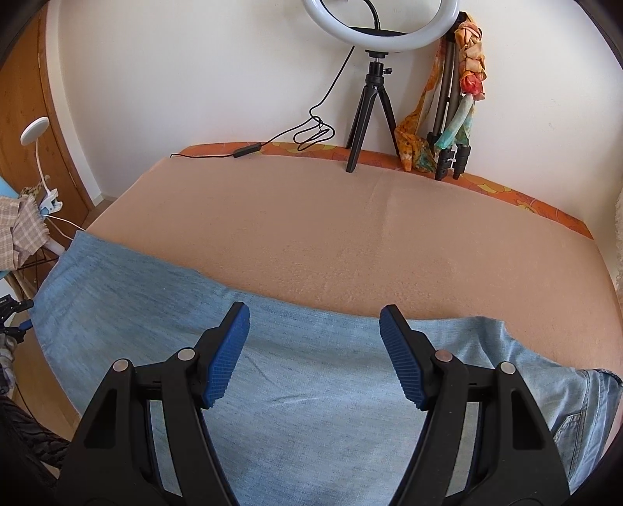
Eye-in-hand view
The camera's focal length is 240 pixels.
**Question:** Let me check the distance from the surface at (x=426, y=356) to the peach sheet near (x=351, y=241). [cm] Number only.
**Answer:** 22.0

**Question:** Let me check the distance from the tripod near (x=374, y=78) to the surface at (x=323, y=438). [cm] Number only.
**Answer:** 47.1

**Question:** Let me check the distance from the surface at (x=236, y=282) to the surface at (x=155, y=346). [cm] Number only.
**Answer:** 11.1

